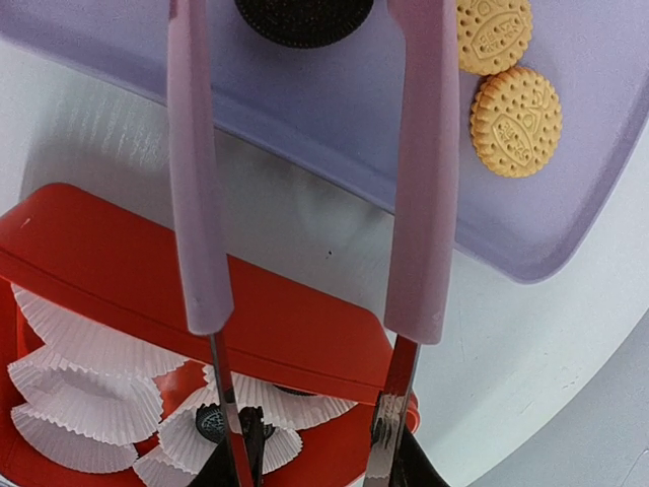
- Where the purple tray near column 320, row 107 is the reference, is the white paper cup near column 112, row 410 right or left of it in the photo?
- Left
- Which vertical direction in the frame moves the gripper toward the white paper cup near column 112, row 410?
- Down
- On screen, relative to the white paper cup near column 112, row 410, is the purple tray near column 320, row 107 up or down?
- Up
